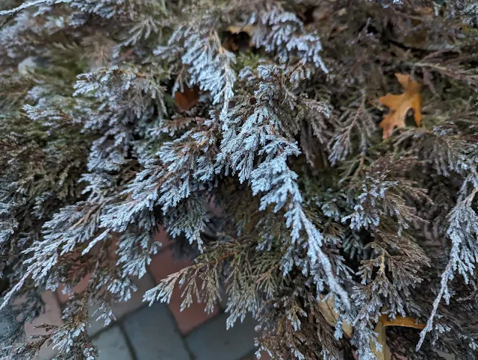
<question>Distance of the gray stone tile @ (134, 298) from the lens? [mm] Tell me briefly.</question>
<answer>That's 869 millimetres.</answer>
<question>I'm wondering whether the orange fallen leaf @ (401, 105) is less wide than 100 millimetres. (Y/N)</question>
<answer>Y</answer>
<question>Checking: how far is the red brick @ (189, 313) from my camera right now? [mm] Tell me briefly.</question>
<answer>Roughly 864 millimetres.</answer>
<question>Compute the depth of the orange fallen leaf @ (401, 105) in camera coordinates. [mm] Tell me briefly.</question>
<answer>Around 760 millimetres.</answer>
